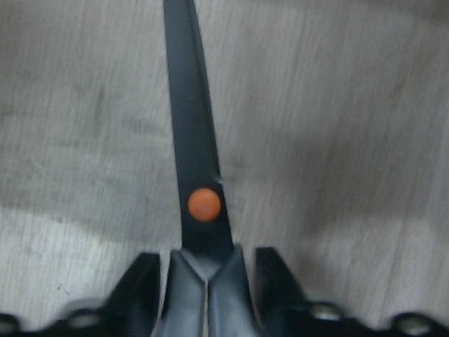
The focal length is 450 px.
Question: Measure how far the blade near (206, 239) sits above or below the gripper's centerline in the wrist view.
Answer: Up 0.021m.

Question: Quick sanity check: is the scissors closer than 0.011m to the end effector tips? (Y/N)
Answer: N.

